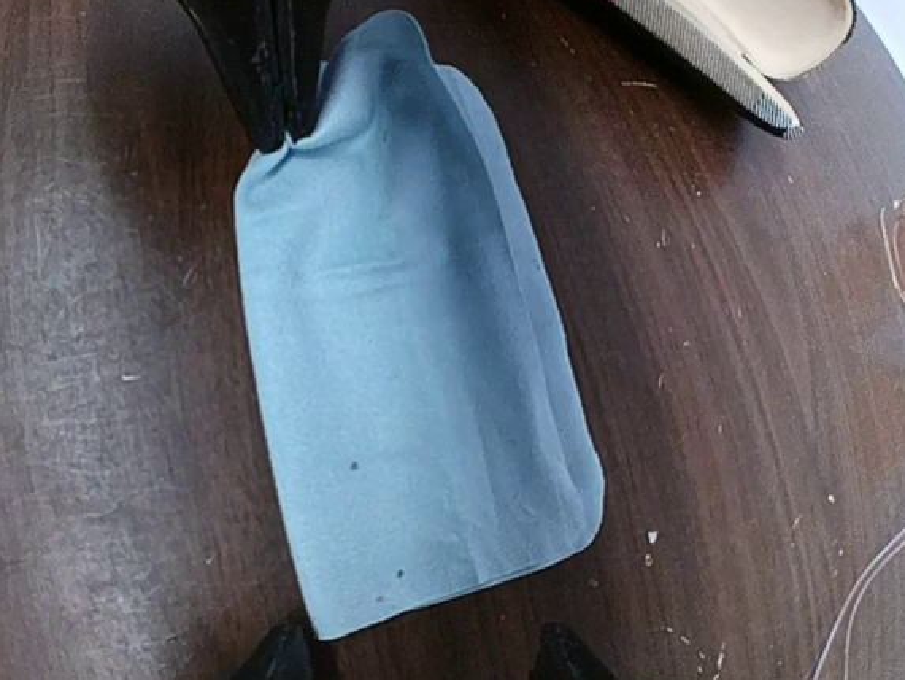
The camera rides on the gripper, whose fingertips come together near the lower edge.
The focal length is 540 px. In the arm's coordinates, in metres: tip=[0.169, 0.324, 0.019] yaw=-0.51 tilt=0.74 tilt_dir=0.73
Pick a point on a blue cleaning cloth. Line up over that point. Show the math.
Blue cleaning cloth: pixel (439, 475)
Going straight down, the gripper lands at: (406, 638)
Offset right in the picture ≈ 0.007 m
Offset up in the picture ≈ 0.034 m
Picture right, in the arm's axes = (cos(yaw), sin(yaw)) = (cos(-0.51), sin(-0.51)) = (0.873, -0.488)
Picture up, in the arm's axes = (-sin(yaw), cos(yaw)) = (0.488, 0.873)
Move = offset right × picture right + offset up × picture up = 0.007 × (0.873, -0.488) + 0.034 × (0.488, 0.873) = (0.023, 0.026) m
Target = tip + move = (0.169, 0.324) + (0.023, 0.026) = (0.192, 0.350) m
Length of the move = √(0.023² + 0.026²) = 0.035 m
Lined up before moving (within 0.02 m)? 0.035 ≥ 0.02, so no
